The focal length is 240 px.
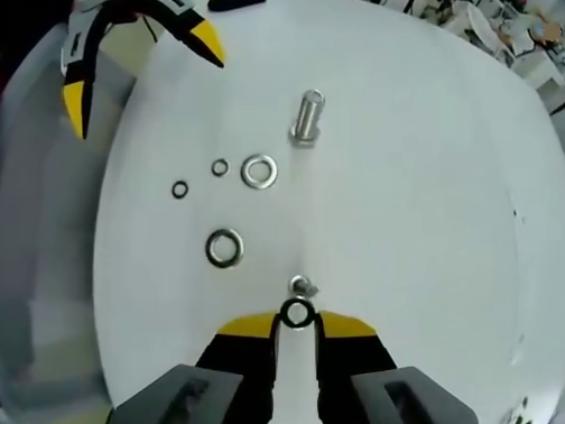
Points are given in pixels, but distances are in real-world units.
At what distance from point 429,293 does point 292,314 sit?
0.597 feet

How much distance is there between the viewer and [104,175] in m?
0.222

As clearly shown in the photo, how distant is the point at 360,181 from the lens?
23.8cm

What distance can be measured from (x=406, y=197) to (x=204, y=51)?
0.254 meters

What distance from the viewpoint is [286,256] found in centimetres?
21.5

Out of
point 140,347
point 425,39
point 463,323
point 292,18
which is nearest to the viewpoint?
point 140,347

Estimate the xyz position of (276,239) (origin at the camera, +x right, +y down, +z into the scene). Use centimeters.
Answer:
(-0.6, 2.5, 21.8)

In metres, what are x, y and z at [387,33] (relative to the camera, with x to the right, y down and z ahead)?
(0.194, -0.332, 0.317)

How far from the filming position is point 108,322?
18.4cm

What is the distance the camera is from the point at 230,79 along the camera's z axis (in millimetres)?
261

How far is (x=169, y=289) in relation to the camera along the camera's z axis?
20.0 centimetres

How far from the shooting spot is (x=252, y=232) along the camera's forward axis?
0.218 m

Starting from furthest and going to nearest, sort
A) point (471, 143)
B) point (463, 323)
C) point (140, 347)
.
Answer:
point (471, 143), point (463, 323), point (140, 347)

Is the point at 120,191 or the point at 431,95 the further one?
the point at 431,95

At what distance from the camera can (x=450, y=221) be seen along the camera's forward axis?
23.5 centimetres

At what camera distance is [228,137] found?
240mm

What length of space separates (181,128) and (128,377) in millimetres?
290

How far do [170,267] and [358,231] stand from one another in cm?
18.5

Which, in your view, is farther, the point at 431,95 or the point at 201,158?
the point at 431,95

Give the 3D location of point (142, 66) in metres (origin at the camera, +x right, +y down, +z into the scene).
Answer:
(-0.213, -0.218, 0.264)

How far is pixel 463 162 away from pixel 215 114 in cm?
33.3

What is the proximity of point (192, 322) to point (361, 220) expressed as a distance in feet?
0.629

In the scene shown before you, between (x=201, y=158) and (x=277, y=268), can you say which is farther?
(x=201, y=158)
